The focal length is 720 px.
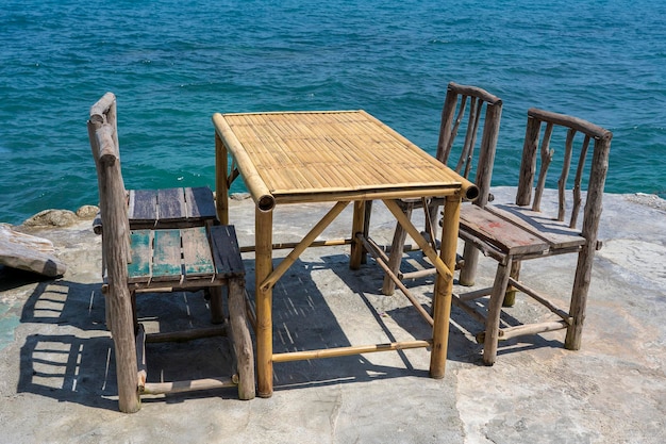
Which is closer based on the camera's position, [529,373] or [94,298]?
[529,373]

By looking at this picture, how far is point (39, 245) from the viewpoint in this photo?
6.23m

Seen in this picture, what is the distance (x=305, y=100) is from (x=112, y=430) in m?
14.6

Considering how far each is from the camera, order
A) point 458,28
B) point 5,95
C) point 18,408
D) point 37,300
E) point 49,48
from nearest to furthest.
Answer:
1. point 18,408
2. point 37,300
3. point 5,95
4. point 49,48
5. point 458,28

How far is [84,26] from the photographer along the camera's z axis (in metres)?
27.2

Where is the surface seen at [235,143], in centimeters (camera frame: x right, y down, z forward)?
(-64, -52, 477)

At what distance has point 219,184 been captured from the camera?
5.81 m

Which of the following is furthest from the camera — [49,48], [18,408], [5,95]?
[49,48]

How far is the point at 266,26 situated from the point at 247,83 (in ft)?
34.2

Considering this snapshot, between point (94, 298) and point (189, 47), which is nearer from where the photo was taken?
point (94, 298)

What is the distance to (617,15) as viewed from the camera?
3938 centimetres

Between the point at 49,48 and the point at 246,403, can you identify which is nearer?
the point at 246,403

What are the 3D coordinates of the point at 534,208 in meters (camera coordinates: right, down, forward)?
(1.53, -0.11, 5.48)

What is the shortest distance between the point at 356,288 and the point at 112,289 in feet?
8.08

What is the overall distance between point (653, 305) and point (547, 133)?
173 cm

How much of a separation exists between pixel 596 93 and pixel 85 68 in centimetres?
1442

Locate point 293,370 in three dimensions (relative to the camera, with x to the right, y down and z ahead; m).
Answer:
(-0.26, 0.98, 4.78)

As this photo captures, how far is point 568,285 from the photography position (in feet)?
20.2

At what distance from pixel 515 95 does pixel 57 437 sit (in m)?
17.7

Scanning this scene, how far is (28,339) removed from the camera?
4.99 meters

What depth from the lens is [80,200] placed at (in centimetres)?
1223

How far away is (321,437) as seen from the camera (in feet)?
13.3

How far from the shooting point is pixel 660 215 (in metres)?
7.93
